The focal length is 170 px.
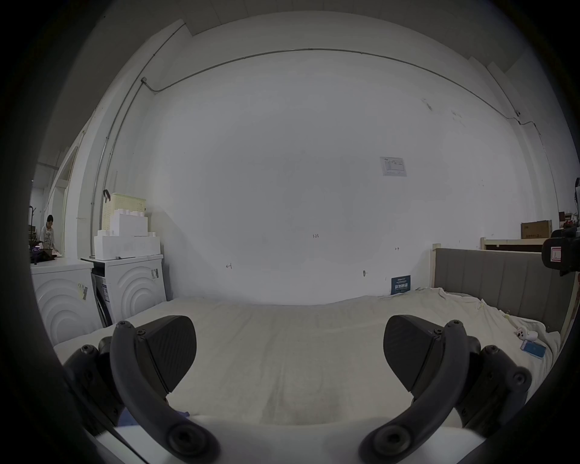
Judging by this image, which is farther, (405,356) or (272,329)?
(272,329)

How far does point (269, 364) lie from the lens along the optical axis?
478 millimetres

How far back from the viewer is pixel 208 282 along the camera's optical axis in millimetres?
1231

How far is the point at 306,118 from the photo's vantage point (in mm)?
1209

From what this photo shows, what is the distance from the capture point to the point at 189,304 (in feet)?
3.285

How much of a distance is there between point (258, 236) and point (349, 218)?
659mm

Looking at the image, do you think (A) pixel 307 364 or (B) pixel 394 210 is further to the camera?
(B) pixel 394 210

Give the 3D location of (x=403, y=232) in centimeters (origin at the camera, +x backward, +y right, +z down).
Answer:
(-111.9, 85.8, -0.1)

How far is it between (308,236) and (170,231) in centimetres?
119.6

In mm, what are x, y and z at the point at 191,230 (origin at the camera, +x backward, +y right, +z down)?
(-1262, -817, -15)

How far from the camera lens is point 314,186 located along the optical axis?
1186 mm

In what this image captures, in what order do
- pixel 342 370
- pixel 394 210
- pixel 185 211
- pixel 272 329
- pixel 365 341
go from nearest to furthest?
pixel 342 370
pixel 365 341
pixel 272 329
pixel 394 210
pixel 185 211

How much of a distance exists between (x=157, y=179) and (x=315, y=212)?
1554 millimetres

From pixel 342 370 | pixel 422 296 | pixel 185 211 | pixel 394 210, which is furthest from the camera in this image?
pixel 185 211

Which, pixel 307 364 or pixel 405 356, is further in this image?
pixel 307 364

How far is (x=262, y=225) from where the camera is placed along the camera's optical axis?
120.8 cm

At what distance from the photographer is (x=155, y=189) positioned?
131.8 centimetres

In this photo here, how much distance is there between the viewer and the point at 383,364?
405 mm

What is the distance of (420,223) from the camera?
110.8 cm

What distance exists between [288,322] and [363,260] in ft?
2.203

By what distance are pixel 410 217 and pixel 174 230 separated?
195.8cm

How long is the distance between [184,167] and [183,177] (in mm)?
95

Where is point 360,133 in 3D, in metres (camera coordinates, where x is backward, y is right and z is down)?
(-1.171, 0.570, -0.811)
